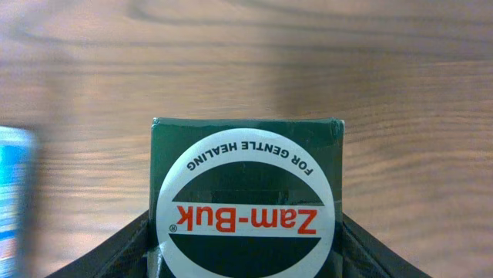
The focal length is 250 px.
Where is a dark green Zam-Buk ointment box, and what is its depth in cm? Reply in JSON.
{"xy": [245, 211], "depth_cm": 7.6}
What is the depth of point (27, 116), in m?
0.25
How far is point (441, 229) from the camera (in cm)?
18.0
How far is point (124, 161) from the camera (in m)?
0.23
